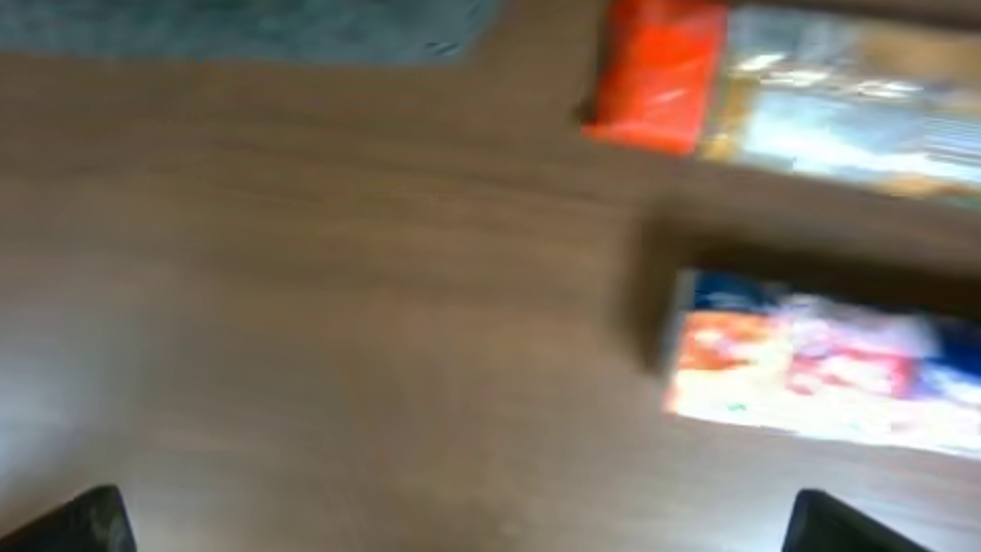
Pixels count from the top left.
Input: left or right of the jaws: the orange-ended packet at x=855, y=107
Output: Confirmed: right.
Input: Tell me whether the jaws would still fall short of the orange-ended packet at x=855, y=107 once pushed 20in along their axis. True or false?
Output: false
